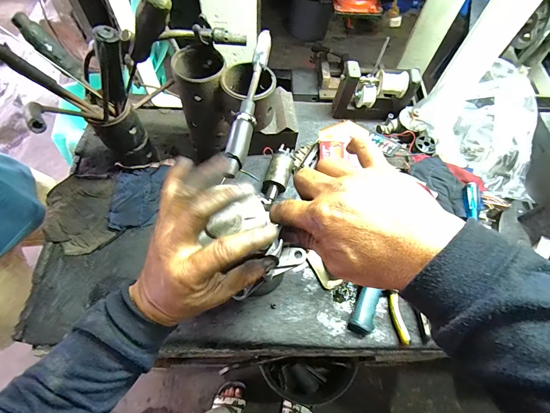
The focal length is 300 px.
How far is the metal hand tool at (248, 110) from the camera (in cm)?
45.3
